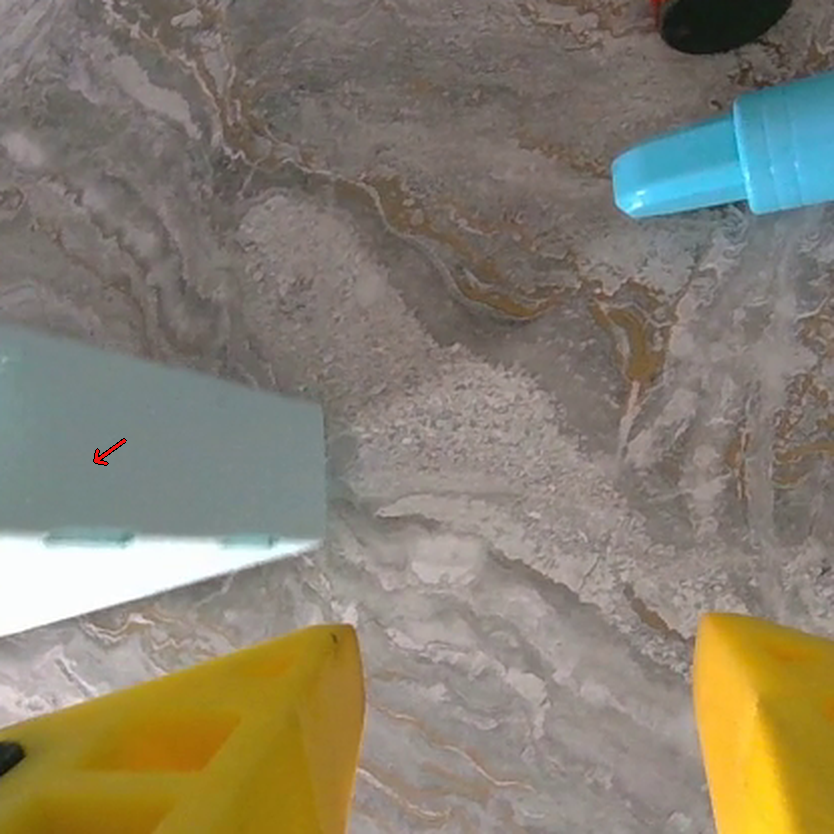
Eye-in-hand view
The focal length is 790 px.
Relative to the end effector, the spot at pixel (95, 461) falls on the left.
